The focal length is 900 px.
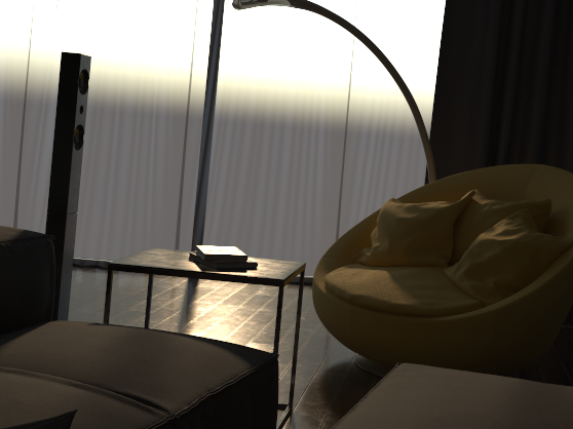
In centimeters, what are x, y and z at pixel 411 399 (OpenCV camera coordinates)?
(31, 47, 229)

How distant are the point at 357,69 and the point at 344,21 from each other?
1.35 meters

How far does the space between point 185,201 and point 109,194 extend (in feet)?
1.70

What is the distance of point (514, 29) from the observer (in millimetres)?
5751

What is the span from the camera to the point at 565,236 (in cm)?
399

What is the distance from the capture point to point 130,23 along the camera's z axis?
6.31 m

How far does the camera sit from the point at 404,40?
6.25 meters

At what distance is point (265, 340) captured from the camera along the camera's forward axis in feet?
15.3

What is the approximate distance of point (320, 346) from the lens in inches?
181

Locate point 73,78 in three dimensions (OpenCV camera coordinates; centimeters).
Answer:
(-76, -49, 337)

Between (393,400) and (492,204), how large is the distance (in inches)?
86.9

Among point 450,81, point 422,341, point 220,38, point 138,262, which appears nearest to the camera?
point 138,262

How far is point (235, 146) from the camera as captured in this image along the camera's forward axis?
6375mm

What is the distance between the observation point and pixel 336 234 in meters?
6.36

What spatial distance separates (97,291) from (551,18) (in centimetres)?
334

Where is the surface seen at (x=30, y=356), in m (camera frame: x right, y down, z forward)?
(-0.63, 0.35, 2.42)

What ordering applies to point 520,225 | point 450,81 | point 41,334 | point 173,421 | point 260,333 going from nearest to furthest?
point 173,421, point 41,334, point 520,225, point 260,333, point 450,81

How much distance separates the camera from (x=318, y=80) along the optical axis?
20.5 ft

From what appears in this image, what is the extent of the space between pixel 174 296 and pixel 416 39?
92.8 inches

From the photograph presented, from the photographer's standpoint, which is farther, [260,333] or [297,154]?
[297,154]

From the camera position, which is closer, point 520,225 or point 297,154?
point 520,225

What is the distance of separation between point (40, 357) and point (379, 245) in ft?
7.81

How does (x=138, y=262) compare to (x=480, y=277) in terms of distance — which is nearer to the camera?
(x=138, y=262)
